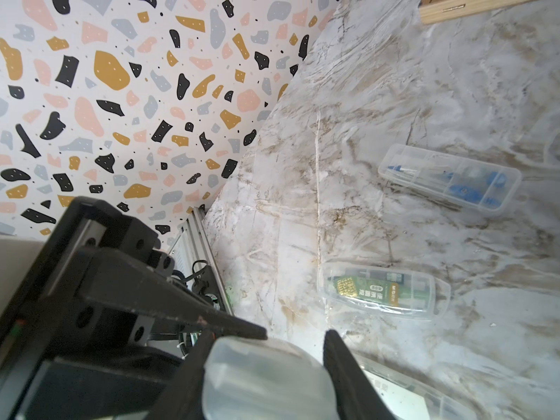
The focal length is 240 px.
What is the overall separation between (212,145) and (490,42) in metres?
0.54

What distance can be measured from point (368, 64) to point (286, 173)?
217 millimetres

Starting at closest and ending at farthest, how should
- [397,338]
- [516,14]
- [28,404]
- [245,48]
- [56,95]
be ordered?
[28,404]
[397,338]
[516,14]
[56,95]
[245,48]

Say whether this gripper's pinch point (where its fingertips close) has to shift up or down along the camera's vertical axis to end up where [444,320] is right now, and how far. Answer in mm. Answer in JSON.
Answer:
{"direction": "down", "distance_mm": 46}

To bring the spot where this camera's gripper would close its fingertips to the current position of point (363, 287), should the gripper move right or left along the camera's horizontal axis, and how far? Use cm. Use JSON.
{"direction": "right", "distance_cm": 9.6}

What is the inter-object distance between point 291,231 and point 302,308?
115 mm

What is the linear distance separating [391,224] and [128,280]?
0.28 metres

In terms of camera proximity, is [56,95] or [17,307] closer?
[17,307]

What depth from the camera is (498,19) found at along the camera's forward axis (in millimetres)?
283

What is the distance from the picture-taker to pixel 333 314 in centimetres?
30.0

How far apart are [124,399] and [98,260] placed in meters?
0.05

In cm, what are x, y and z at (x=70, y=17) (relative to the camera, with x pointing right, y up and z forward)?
(-36.8, 31.5, 39.3)

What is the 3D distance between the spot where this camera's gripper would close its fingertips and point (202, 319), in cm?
3.0

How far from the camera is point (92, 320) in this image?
95mm

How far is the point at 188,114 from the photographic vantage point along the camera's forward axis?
0.55 m

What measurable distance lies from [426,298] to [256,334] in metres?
0.21

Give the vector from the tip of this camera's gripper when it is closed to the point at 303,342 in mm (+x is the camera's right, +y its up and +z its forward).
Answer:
(34, -114, 219)

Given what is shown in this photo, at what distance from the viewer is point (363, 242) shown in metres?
0.30

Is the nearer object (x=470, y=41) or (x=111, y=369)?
(x=111, y=369)

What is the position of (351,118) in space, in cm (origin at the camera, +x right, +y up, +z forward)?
(11.4, 13.8, 38.4)

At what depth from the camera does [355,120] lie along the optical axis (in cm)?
37.7

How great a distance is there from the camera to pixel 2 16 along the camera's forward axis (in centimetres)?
35.8

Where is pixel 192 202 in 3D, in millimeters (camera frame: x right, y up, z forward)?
(-254, 21, 666)

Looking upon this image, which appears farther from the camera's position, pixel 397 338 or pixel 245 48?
pixel 245 48

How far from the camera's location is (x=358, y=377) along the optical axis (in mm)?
70

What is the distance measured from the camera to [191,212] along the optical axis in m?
0.68

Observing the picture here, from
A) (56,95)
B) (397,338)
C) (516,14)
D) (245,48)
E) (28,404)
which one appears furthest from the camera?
(245,48)
